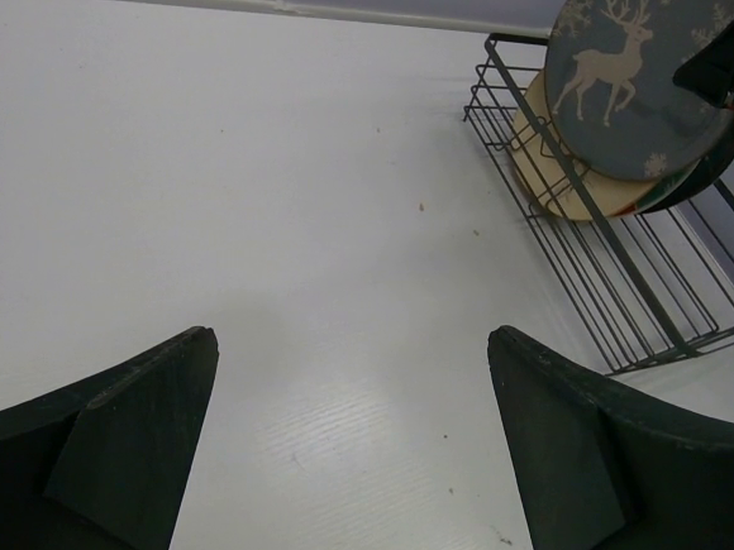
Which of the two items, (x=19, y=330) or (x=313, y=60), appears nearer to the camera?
(x=19, y=330)

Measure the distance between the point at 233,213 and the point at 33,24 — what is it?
0.27m

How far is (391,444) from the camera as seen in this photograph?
1.281 feet

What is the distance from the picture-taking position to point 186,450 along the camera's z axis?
0.406 feet

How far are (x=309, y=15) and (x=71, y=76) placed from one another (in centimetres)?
31.2

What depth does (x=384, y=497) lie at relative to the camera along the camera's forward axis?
1.208 feet

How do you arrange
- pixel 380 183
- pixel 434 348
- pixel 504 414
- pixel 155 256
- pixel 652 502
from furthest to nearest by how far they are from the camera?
1. pixel 380 183
2. pixel 434 348
3. pixel 155 256
4. pixel 504 414
5. pixel 652 502

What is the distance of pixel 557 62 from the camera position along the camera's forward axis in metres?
0.54

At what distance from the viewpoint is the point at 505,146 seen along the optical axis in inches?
24.43

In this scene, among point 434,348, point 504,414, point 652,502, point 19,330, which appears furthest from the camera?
point 434,348

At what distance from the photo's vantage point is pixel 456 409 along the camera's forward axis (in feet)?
1.40

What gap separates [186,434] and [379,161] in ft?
1.50

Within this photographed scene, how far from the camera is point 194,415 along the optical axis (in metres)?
0.13

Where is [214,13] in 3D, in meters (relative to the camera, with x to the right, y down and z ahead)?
(-0.176, -0.302, 0.569)

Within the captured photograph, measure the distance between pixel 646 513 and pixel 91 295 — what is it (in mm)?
383

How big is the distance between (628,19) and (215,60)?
419mm

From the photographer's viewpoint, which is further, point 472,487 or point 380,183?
point 380,183

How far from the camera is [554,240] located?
1.929 ft

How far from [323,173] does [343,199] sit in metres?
0.04

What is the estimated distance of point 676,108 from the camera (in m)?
0.46

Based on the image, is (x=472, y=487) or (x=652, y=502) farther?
(x=472, y=487)

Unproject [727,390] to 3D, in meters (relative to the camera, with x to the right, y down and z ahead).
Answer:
(0.423, 0.135, 0.571)

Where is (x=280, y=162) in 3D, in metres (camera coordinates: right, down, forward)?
(-0.086, -0.111, 0.492)
